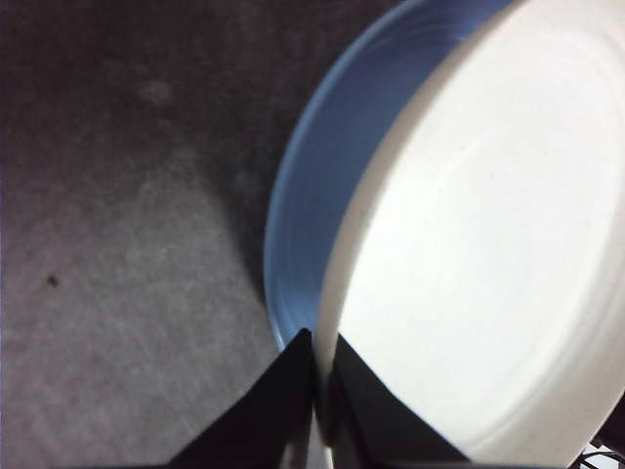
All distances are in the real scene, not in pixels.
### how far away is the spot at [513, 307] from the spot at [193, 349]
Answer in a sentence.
The distance is about 12.8 cm.

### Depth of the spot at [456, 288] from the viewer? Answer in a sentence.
I'd estimate 15.0 cm.

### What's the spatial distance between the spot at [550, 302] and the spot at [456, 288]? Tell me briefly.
About 7.1 cm apart.

